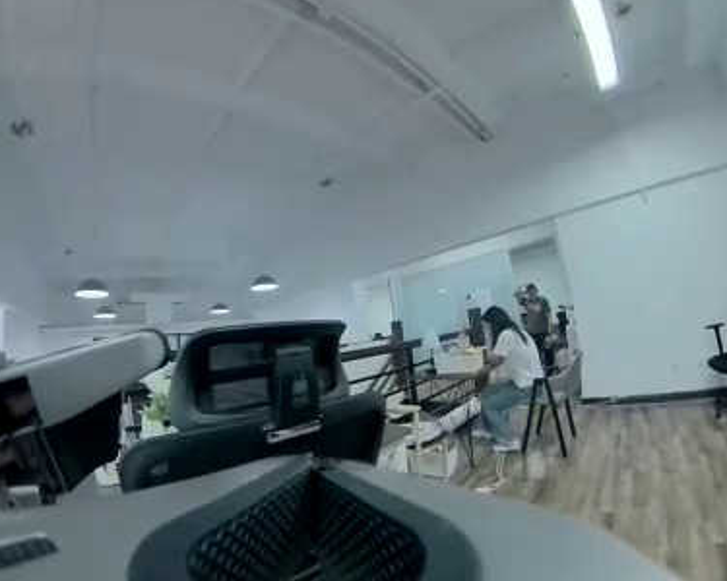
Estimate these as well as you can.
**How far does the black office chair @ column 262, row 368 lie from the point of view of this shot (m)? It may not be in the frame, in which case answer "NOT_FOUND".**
0.44

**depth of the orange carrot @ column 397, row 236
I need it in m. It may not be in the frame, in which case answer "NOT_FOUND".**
NOT_FOUND

